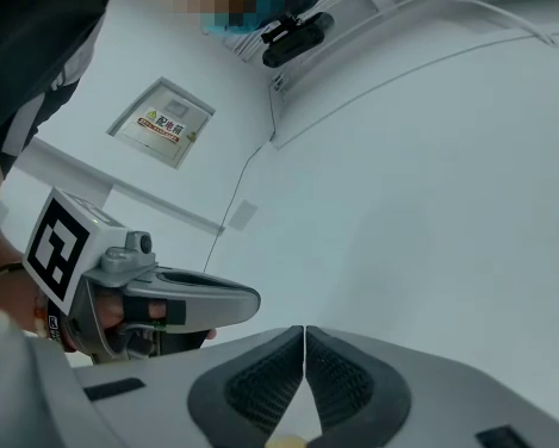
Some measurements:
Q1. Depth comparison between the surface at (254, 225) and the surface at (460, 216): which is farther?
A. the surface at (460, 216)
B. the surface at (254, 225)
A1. B

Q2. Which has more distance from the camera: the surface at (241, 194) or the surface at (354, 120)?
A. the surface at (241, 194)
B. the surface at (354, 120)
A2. A

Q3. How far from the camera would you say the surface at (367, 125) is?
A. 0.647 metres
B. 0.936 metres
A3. A

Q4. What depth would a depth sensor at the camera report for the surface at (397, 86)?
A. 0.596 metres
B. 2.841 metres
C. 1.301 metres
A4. A

